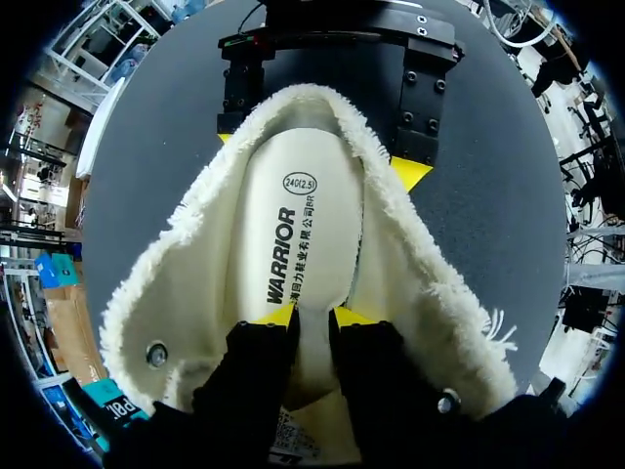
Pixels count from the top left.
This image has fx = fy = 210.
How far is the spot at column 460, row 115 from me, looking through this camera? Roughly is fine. 4 inches from the camera.
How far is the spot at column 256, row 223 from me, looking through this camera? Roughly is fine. 4 inches from the camera.
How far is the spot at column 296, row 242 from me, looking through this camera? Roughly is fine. 4 inches from the camera.
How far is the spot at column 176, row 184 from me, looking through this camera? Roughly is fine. 6 inches from the camera.
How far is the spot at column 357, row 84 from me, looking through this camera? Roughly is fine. 5 inches from the camera.
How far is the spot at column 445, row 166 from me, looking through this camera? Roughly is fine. 4 inches from the camera.
